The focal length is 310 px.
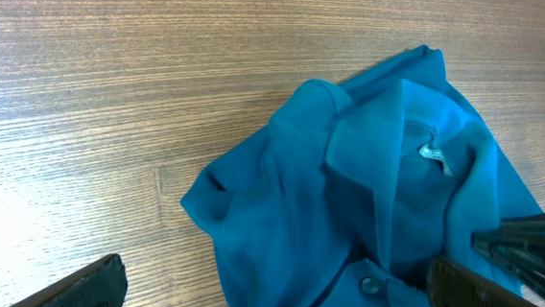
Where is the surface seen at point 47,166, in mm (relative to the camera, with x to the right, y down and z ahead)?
(-141, 8, 196)

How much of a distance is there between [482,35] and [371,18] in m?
0.147

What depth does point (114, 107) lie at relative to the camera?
0.214 m

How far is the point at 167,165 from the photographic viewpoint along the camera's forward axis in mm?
218

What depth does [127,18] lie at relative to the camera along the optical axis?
0.226m

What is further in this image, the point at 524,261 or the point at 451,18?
the point at 451,18

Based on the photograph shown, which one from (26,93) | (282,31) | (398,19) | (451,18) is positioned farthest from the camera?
(451,18)

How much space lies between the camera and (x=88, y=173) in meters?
0.203

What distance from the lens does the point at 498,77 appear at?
340mm

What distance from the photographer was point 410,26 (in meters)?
0.310

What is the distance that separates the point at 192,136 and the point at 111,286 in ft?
0.486

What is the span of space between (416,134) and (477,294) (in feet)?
0.707

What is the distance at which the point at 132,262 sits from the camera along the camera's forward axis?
202mm

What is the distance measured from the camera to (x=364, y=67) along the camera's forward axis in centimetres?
28.4

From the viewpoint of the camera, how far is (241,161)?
223mm

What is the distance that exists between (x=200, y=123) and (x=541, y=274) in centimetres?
26.0

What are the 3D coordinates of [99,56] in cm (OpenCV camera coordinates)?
(-11.9, -6.7, 21.6)

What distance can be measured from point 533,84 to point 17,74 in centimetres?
49.6

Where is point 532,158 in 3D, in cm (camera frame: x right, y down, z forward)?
(28.9, 0.6, 33.7)

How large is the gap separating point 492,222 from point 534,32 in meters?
0.293

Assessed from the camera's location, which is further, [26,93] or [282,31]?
[282,31]

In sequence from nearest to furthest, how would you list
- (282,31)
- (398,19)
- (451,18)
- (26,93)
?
1. (26,93)
2. (282,31)
3. (398,19)
4. (451,18)

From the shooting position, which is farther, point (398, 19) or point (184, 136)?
point (398, 19)
